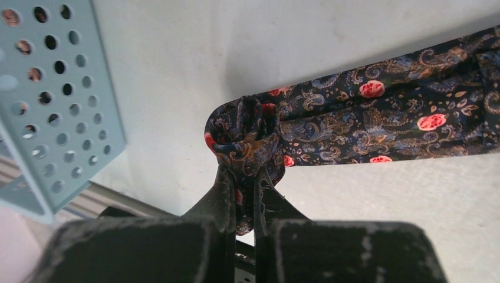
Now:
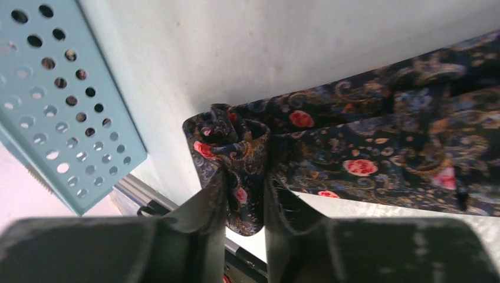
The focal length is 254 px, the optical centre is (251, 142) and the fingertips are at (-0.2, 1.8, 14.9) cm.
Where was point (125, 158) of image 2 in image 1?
[105, 147]
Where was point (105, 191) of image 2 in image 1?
[81, 186]
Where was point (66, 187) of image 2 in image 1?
[42, 178]
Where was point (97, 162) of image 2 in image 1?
[77, 149]
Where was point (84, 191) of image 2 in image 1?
[60, 184]
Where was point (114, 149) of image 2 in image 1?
[97, 134]
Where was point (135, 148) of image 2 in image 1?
[117, 136]
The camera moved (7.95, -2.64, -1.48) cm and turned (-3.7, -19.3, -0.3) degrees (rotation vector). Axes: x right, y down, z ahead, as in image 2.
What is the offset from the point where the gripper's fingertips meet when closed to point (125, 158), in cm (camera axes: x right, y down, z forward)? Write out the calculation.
In image 1: (105, 147)
Lens distortion: small
Without the rotation = (105, 147) rotated by (3.7, 19.3, 0.3) degrees = (203, 130)
Parallax in x = 203 - 125 = 78 px
Pixels from centre = 203 - 251 = -48 px
Depth = (focal length · move right - pixels from centre · move ahead) / parallax = (254 · 7.95 - (-48) · (-1.48)) / 78 = (2019.3 - 71.04) / 78 = 1948.26 / 78 = 25.0 cm
Right of the camera ≈ -12.5 cm
Down from the camera ≈ 1.7 cm
Offset = (right, down, depth) - fingertips = (-12.5, 1.7, 25.0) - (-0.2, 1.8, 14.9) = (-12.3, -0.1, 10.1) cm
Would the fingertips close on that exact spot? no
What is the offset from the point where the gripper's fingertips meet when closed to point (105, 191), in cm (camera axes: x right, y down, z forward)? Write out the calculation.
In image 1: (81, 186)
Lens distortion: small
Without the rotation = (81, 186) rotated by (3.7, 19.3, 0.3) degrees = (186, 164)
Parallax in x = 186 - 105 = 81 px
Pixels from centre = 186 - 251 = -65 px
Depth = (focal length · move right - pixels from centre · move ahead) / parallax = (254 · 7.95 - (-65) · (-1.48)) / 81 = (2019.3 - 96.2) / 81 = 1923.1 / 81 = 23.7 cm
Right of the camera = (x - centre x) · depth / focal length = (105 - 251) · 23.7 / 254 = -13.6 cm
Down from the camera = (y - centre y) · depth / focal length = (191 - 142) · 23.7 / 254 = 4.6 cm
Offset = (right, down, depth) - fingertips = (-13.6, 4.6, 23.7) - (-0.2, 1.8, 14.9) = (-13.4, 2.8, 8.8) cm
Would the fingertips close on that exact spot? no
